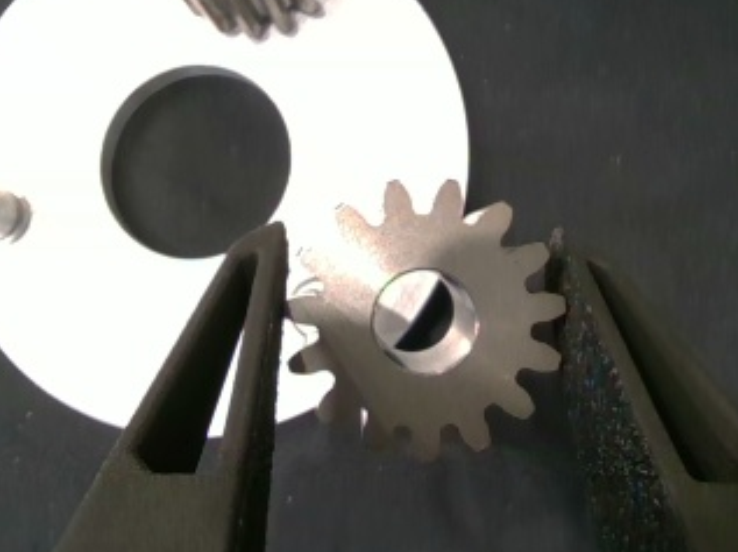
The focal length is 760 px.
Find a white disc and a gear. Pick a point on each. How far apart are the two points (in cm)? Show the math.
White disc: at (82, 299), depth ≈ 19.2 cm
Gear: at (429, 387), depth ≈ 10.9 cm
Offset across the image ≈ 8.0 cm
Depth offset = 19.2 - 10.9 = 8.3 cm
Total distance = √(offset across the image² + depth offset²) = √(8.0² + 8.3²) = 11.5 cm
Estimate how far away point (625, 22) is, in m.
0.192
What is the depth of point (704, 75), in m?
0.189
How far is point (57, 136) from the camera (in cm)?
19.7
